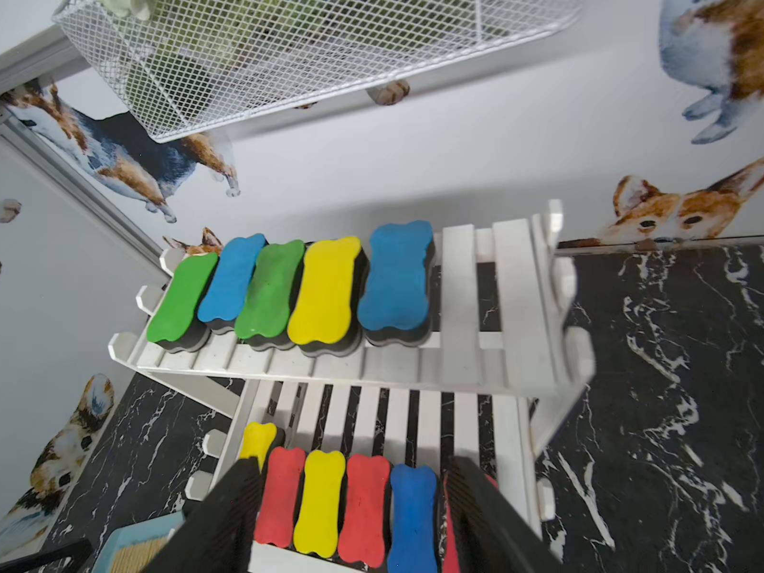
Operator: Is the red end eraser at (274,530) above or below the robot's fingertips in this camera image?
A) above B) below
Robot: B
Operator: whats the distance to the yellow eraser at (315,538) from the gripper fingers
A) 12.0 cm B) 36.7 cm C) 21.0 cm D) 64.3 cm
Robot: C
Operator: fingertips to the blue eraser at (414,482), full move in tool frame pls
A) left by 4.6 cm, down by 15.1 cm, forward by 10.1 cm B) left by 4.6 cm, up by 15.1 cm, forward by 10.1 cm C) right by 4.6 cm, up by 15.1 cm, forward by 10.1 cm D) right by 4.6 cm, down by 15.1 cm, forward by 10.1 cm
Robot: D
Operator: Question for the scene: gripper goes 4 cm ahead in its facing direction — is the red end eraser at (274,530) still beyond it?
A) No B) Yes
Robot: B
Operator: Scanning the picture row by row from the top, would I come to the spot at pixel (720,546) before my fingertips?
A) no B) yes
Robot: A
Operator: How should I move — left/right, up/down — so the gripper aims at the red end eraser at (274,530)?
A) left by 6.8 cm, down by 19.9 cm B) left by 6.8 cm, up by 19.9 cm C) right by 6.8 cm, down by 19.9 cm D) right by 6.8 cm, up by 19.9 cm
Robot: A
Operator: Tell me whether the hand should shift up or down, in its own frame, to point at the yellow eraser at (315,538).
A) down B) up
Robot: A
